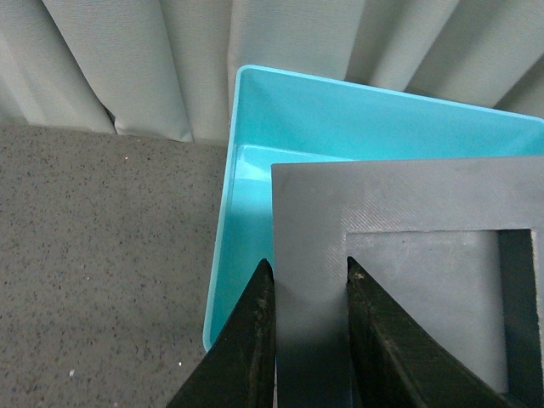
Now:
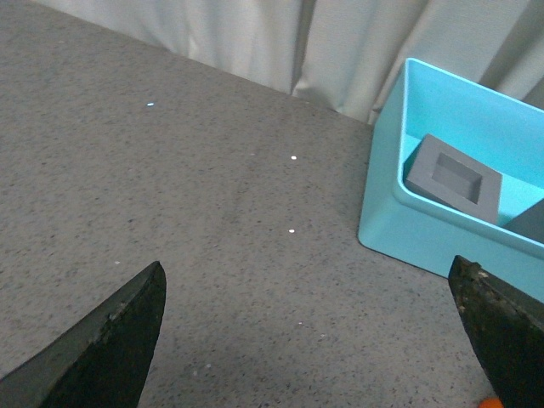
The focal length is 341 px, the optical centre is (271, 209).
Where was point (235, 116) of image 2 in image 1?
[29, 201]
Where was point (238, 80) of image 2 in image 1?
[33, 132]
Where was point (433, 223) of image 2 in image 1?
hidden
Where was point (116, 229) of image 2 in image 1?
out of view
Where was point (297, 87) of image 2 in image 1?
[116, 125]
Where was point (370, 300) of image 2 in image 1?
out of view
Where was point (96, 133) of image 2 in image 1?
out of view
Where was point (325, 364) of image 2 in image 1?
out of view
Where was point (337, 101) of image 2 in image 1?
[176, 131]
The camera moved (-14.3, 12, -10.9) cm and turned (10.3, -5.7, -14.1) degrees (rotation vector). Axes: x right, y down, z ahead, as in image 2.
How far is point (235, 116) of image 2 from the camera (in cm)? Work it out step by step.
Same point in image 1: (29, 201)
Lens distortion: small
With the camera's turn undone = (29, 201) rotated by (-10.3, 5.7, 14.1) degrees = (78, 209)
Shift in x = 78 - 235 = -157 px
Pixels from centre = 78 - 271 = -193 px
Depth = (focal length · move right - pixels from centre · move ahead) / shift = (341 · (-14.3) - (-193) · (-10.9)) / (-157) = (-4876.3 - 2103.7) / (-157) = -6980 / (-157) = 44.5 cm
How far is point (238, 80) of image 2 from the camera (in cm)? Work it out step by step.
Same point in image 1: (33, 132)
Lens distortion: small
With the camera's turn undone = (33, 132) rotated by (-10.3, 5.7, 14.1) degrees = (103, 150)
Shift in x = 103 - 238 = -135 px
Pixels from centre = 103 - 271 = -168 px
Depth = (focal length · move right - pixels from centre · move ahead) / shift = (341 · (-14.3) - (-168) · (-10.9)) / (-135) = (-4876.3 - 1831.2) / (-135) = -6707.5 / (-135) = 49.7 cm
